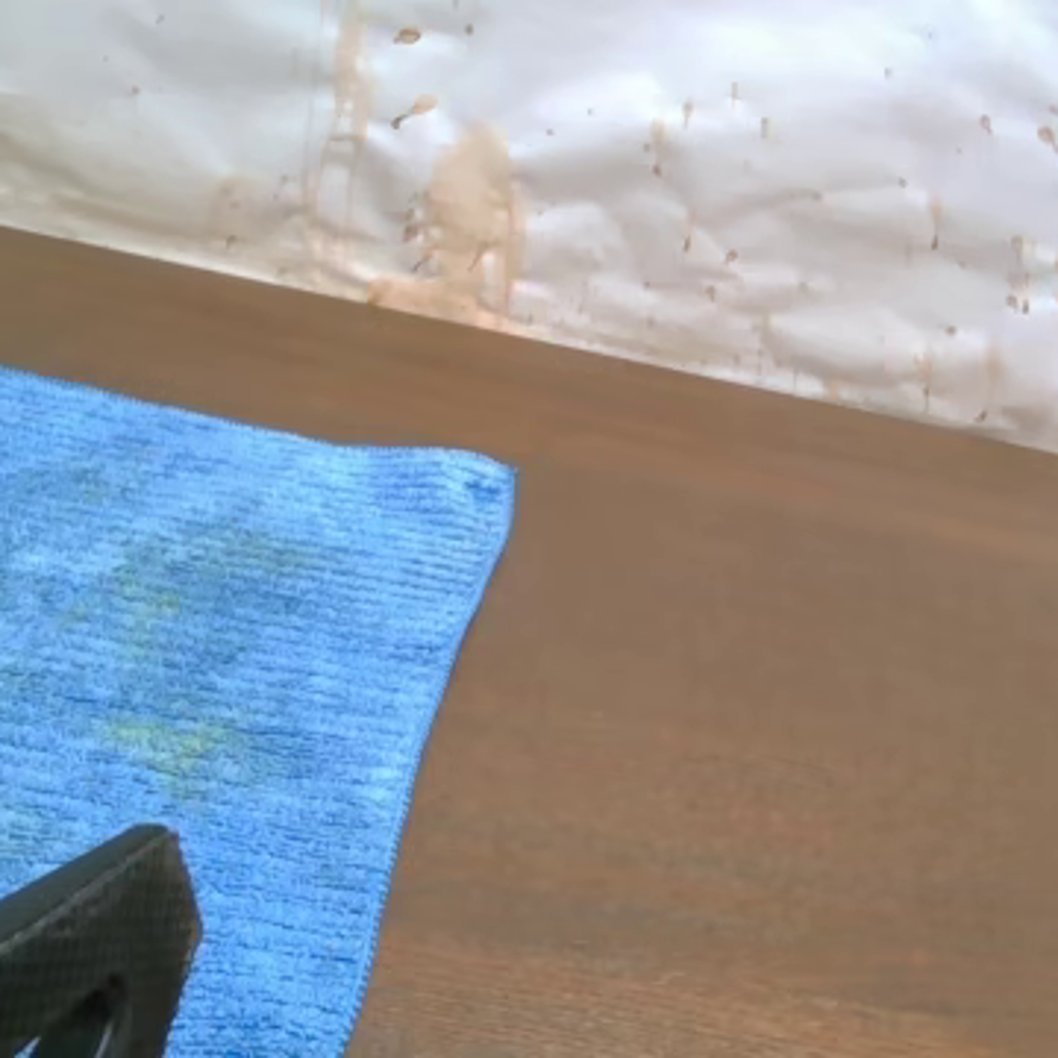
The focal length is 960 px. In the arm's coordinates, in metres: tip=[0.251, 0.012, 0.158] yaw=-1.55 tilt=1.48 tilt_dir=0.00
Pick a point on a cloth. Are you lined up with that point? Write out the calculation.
Cloth: at (33, 648)
Going straight down, the gripper lands: below the image
Gap right in the image ≈ -0.179 m
Gap up in the image ≈ 0.168 m
Image right, in the arm's axes = (cos(yaw), sin(yaw)) = (cos(-1.55), sin(-1.55)) = (0.021, -1.000)
Image up, in the arm's axes = (-sin(yaw), cos(yaw)) = (1.000, 0.021)
Move = gap right × image right + gap up × image up = -0.179 × (0.021, -1.000) + 0.168 × (1.000, 0.021) = (0.164, 0.183) m
Goal = tip + move = (0.251, 0.012) + (0.164, 0.183) = (0.415, 0.195) m
Length of the move = √(0.164² + 0.183²) = 0.246 m
Lined up (within 0.02 m)? 0.246 ≥ 0.02, so no
